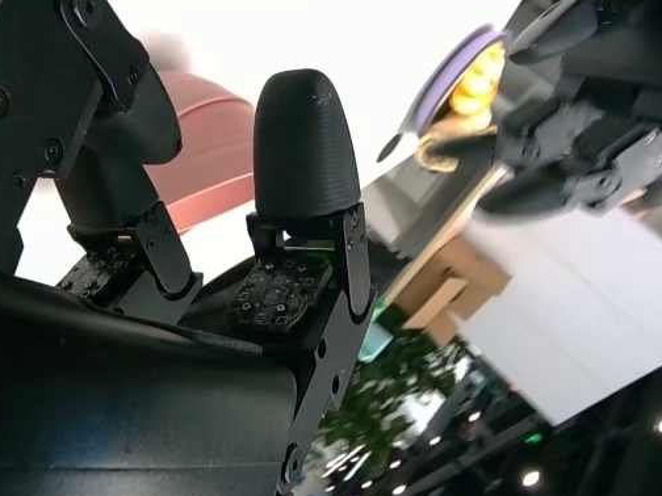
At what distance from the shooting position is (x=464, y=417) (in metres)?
4.622

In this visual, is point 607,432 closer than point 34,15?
No

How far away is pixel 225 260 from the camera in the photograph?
0.615 metres

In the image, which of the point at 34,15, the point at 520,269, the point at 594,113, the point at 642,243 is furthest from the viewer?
the point at 520,269

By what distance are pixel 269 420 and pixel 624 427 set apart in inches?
178.27

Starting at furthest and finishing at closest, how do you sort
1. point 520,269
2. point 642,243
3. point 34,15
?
point 520,269 > point 642,243 > point 34,15

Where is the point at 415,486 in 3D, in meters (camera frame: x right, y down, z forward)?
(0.765, 2.161, 4.715)

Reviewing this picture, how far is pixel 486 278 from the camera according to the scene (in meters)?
2.263

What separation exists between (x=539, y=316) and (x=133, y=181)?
238.9 cm

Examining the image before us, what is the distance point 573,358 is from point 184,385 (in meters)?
2.494

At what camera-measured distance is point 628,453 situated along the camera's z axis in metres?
3.597

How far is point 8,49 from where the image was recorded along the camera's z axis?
0.064 metres

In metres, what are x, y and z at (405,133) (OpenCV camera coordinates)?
(0.118, -0.184, 0.832)

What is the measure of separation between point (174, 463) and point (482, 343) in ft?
8.498

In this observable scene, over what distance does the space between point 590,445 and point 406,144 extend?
402.4 cm

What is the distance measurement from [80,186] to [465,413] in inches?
192.61

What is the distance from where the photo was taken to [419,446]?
471.9 cm

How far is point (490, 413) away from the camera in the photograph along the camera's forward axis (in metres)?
4.554

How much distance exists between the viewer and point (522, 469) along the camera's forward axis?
14.843ft

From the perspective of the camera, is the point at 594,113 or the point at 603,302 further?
the point at 603,302

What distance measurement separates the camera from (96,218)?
0.389 feet

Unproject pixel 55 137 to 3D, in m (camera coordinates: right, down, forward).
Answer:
(-0.039, -0.016, 0.072)

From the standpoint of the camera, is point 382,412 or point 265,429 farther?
point 382,412
